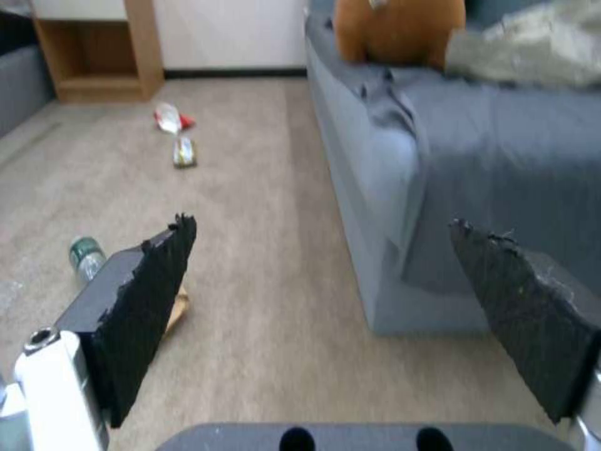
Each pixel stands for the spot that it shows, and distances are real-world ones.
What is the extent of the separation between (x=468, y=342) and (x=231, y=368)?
17.12 inches

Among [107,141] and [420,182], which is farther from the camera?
[107,141]

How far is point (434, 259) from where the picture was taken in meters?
0.411

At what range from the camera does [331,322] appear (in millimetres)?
597

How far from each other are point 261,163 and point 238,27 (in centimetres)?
92.4

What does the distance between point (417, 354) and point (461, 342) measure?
0.091 meters

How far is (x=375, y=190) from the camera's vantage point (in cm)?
43.6

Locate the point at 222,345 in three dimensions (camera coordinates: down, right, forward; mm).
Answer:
(163, -145, 559)

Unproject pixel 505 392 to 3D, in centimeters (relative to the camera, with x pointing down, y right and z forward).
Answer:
(20.5, 33.6, 49.9)

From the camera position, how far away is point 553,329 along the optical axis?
78mm

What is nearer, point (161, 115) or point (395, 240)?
point (395, 240)

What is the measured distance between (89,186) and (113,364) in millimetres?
1073

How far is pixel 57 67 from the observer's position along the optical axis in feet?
4.628

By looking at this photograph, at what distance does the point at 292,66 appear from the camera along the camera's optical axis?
178.6cm

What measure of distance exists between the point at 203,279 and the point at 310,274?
239 millimetres

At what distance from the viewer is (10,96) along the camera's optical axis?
4.014 ft

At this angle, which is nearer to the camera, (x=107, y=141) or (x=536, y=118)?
(x=536, y=118)

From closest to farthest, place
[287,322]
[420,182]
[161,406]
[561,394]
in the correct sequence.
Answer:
[561,394] < [420,182] < [161,406] < [287,322]

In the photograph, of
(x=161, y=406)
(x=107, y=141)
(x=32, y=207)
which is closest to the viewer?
(x=161, y=406)

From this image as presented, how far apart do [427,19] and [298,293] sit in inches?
18.73

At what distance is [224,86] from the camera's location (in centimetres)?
168.8

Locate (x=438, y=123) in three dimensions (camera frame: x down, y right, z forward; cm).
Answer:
(-9.6, 16.8, 37.3)

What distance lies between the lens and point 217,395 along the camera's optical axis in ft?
1.616
